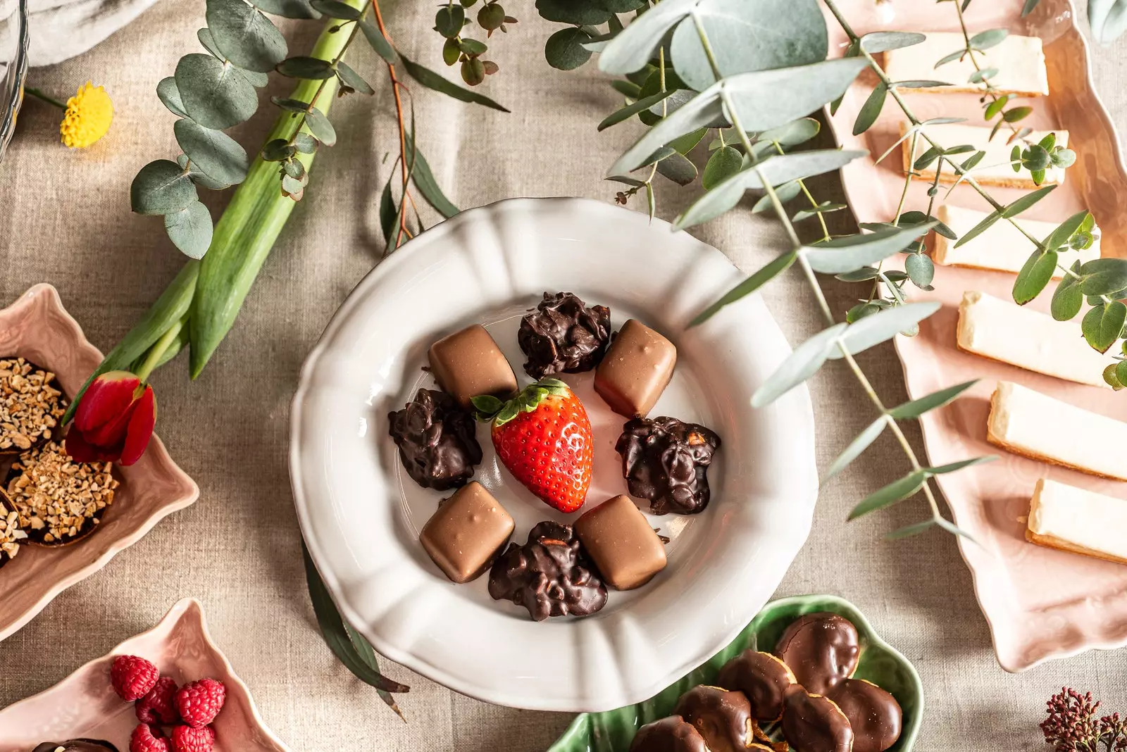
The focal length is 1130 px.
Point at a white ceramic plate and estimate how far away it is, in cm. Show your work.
Pixel: (394, 509)
Opposite edges: (299, 392), (808, 522)
Apparent size = sqrt((808 - 299)^2 + (522 - 392)^2) = 525 px
True size: about 21.8 cm
Distance = focal length * true size / apparent size = 1130 * 21.8 / 525 = 46.9 cm
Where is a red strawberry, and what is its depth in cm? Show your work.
Pixel: (544, 441)
Opposite edges: (516, 395), (582, 505)
Apparent size = sqrt((582 - 516)^2 + (505 - 395)^2) = 128 px
True size: about 5.2 cm
Distance = focal length * true size / apparent size = 1130 * 5.2 / 128 = 45.9 cm
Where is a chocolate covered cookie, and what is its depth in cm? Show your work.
Pixel: (548, 574)
Opposite edges: (494, 562), (606, 590)
Apparent size = sqrt((606 - 494)^2 + (590 - 562)^2) = 115 px
True size: about 4.7 cm
Distance = focal length * true size / apparent size = 1130 * 4.7 / 115 = 46.2 cm
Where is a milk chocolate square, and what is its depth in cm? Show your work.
Pixel: (636, 370)
Opposite edges: (619, 413), (651, 329)
Apparent size = sqrt((651 - 619)^2 + (413 - 329)^2) = 90 px
True size: about 3.7 cm
Distance = focal length * true size / apparent size = 1130 * 3.7 / 90 = 46.5 cm
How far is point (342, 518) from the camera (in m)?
0.461
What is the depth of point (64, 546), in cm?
48.1
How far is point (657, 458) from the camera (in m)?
0.466
